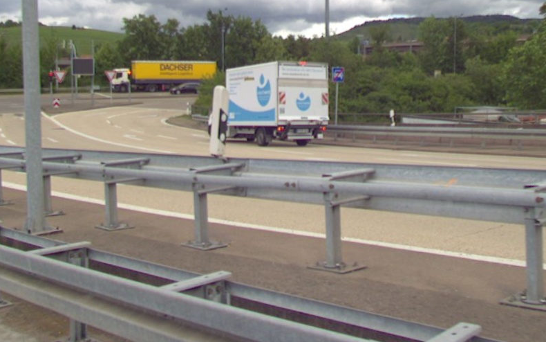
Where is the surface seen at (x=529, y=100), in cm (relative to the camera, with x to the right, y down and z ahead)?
(2063, -555, 5503)

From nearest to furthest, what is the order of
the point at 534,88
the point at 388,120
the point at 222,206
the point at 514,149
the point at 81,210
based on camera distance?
the point at 81,210
the point at 222,206
the point at 514,149
the point at 534,88
the point at 388,120

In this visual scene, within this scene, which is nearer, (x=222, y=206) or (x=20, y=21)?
(x=20, y=21)

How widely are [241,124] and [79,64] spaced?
4491 centimetres

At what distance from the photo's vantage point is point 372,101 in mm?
70248

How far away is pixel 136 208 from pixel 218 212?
1081 mm

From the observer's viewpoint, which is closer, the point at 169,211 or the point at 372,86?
the point at 169,211

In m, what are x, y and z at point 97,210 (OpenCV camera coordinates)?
(-1.97, 0.42, 7.84)

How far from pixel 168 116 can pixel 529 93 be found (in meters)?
30.3

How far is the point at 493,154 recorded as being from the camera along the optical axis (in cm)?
2010

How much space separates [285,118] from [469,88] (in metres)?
57.6

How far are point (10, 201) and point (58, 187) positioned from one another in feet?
8.68

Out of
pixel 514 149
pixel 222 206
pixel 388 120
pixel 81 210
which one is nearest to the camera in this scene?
pixel 81 210

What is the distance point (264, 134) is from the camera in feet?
83.2

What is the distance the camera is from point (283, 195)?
521 cm

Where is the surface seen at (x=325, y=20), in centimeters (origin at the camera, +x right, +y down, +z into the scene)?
(572, -1586, 7367)

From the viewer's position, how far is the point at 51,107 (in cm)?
6388

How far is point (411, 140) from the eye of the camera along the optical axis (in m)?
25.5

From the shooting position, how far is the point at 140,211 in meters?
8.19

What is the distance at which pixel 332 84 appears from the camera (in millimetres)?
24480

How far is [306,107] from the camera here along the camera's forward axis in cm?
2399

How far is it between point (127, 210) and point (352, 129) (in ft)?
61.6

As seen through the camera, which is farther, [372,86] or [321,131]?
[372,86]
